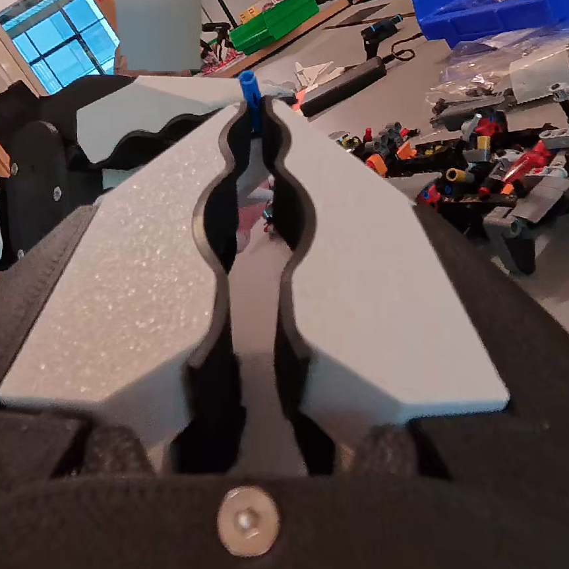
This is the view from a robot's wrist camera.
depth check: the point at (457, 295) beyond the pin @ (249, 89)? nope
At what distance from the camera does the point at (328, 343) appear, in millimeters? approximately 75mm
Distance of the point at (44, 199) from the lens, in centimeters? approximately 22.2cm
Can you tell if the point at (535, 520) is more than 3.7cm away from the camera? yep
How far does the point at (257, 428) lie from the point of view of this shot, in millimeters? approximately 286mm
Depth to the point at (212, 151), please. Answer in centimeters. approximately 10.4cm
